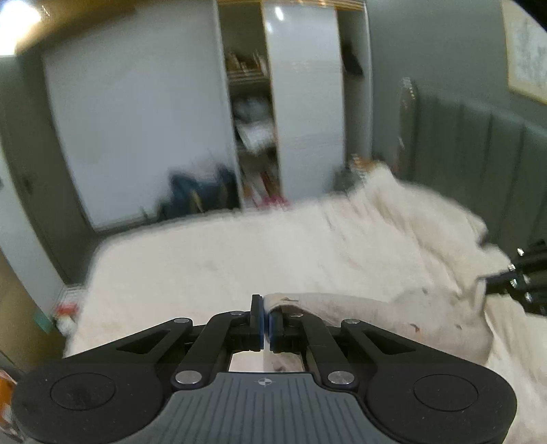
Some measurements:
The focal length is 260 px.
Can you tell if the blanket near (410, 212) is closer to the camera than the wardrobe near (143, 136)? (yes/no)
Yes.
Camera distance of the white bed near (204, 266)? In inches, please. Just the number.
39.6
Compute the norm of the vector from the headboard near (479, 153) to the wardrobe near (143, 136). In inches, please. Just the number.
95.1
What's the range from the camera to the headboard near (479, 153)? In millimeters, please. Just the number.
884
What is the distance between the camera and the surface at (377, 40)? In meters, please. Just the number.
1.338
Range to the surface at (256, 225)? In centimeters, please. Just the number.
118.8
